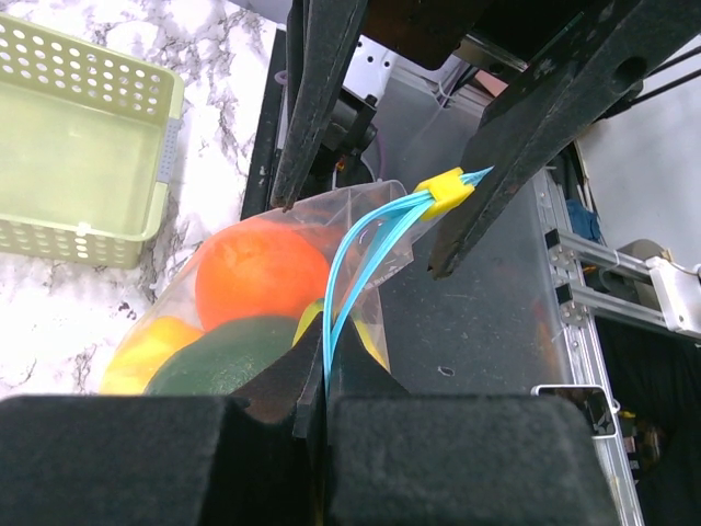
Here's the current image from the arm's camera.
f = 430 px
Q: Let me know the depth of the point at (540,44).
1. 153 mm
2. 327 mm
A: 1. 153 mm
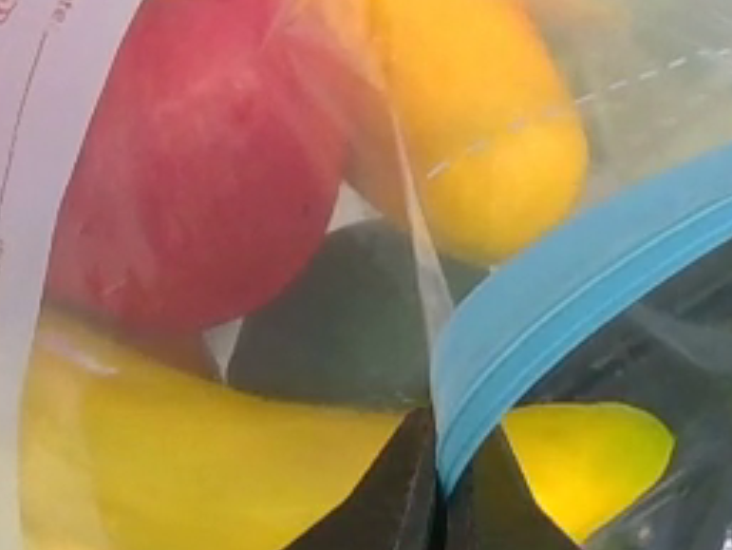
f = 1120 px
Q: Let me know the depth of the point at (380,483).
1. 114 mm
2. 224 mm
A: 1. 114 mm
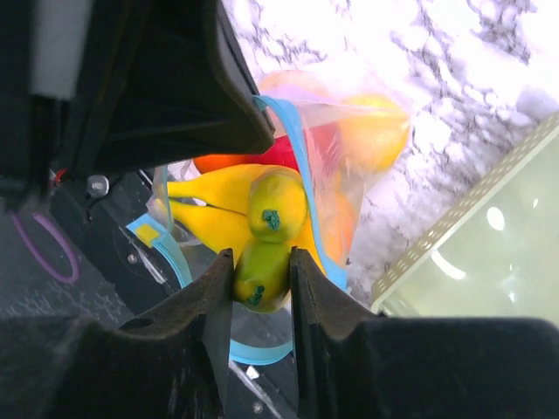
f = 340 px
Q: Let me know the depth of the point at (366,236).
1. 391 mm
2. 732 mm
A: 1. 391 mm
